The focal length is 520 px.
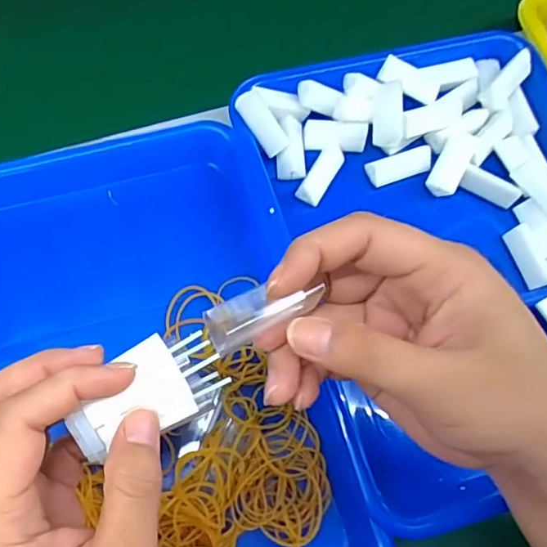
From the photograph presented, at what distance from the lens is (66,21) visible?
621 millimetres

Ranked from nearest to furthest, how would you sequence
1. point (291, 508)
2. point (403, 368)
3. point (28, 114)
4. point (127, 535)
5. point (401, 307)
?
point (127, 535)
point (403, 368)
point (401, 307)
point (291, 508)
point (28, 114)

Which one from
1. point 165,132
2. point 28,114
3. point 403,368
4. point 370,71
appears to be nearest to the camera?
point 403,368

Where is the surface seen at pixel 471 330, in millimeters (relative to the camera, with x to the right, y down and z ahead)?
(81, 25, 229)

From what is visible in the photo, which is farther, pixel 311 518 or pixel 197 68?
pixel 197 68

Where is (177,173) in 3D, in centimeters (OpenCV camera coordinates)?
(-7.2, -7.2, 39.2)

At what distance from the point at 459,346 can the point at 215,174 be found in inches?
8.84

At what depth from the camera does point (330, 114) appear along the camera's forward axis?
0.42 meters

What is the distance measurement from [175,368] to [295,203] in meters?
0.20

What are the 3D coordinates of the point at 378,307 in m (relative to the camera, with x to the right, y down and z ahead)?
(0.051, 0.018, 0.264)

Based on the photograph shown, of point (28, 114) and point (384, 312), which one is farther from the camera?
point (28, 114)

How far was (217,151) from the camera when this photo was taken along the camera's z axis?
15.32 inches

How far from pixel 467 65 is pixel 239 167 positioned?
7.81 inches

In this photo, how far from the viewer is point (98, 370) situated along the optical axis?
20.3 centimetres

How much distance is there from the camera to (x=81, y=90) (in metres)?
0.65

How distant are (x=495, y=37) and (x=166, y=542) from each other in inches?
17.09

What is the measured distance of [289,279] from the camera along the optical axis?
22.0 centimetres

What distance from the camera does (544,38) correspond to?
45.5 cm

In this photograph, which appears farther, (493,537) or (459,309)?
(493,537)

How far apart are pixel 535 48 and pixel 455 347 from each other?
317 mm

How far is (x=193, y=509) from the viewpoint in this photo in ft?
0.92

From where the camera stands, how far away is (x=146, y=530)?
188mm

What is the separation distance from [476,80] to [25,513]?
431 millimetres
